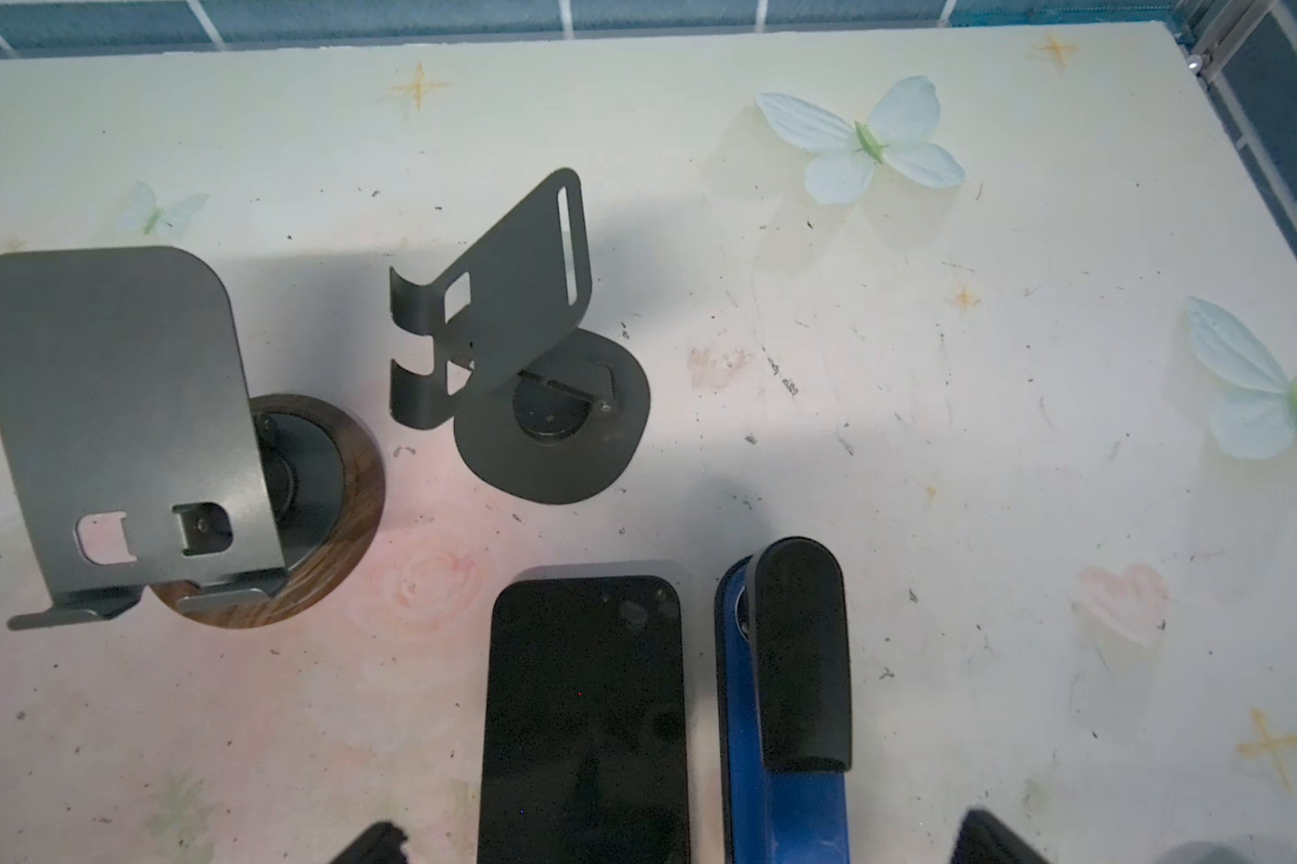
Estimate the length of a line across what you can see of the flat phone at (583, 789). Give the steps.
Real span ≈ 7.1 cm
Edge pixels: (480, 789), (687, 789)
Apparent span = 687 − 480 = 207 px
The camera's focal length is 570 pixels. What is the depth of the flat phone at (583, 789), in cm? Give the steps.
Distance from the camera = focal length × real span ÷ apparent span = 570 × 7.1 ÷ 207 = 19.6 cm
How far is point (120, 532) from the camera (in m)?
0.181
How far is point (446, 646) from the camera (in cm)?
22.2
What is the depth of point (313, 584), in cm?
22.2
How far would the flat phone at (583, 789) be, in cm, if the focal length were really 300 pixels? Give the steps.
Distance from the camera = focal length × real span ÷ apparent span = 300 × 7.1 ÷ 207 = 10.3 cm
